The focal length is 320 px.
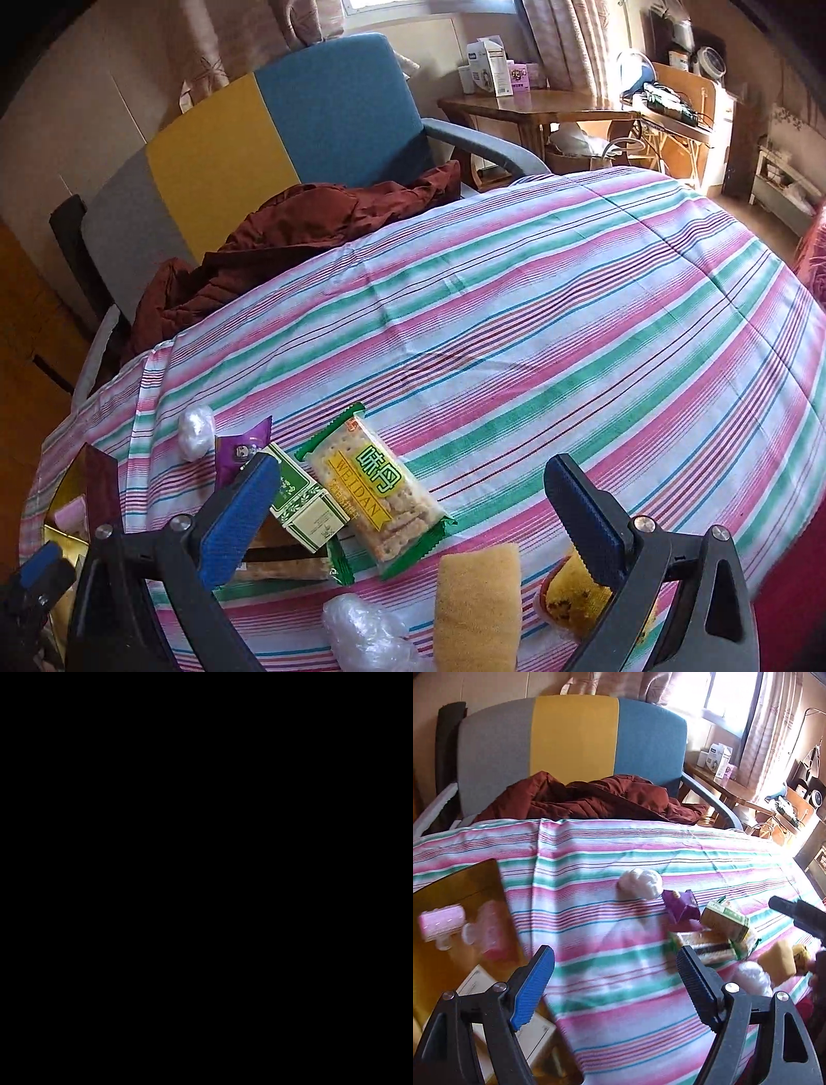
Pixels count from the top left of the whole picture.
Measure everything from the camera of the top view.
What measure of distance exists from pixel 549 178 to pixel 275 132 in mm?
686

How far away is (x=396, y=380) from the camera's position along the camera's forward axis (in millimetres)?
241

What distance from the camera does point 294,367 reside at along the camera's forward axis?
0.274 metres

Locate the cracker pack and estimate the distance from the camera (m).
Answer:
(377, 496), 0.173 m

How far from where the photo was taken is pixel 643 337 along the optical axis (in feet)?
0.677

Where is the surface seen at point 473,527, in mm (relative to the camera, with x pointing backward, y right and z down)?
(-167, 36, 97)

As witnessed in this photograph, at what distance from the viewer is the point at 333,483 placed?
0.185 m

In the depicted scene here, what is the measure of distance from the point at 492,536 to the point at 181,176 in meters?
1.007

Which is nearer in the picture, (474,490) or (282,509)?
(282,509)

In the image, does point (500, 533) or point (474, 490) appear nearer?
point (500, 533)

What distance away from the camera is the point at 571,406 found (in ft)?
0.639

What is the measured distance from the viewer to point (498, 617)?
9.3 centimetres

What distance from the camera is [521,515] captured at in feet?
0.537

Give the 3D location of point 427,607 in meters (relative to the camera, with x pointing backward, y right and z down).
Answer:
(-0.142, 0.010, 0.140)

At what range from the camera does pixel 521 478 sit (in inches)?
6.97

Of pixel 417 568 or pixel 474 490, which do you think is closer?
pixel 417 568

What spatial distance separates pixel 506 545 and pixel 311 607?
13.6 cm

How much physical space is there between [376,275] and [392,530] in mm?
245

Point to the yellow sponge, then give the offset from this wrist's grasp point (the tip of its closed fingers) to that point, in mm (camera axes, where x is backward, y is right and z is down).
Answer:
[475, 604], offset (31, 24, 61)

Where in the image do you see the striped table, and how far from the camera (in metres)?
[542, 321], 0.243 metres
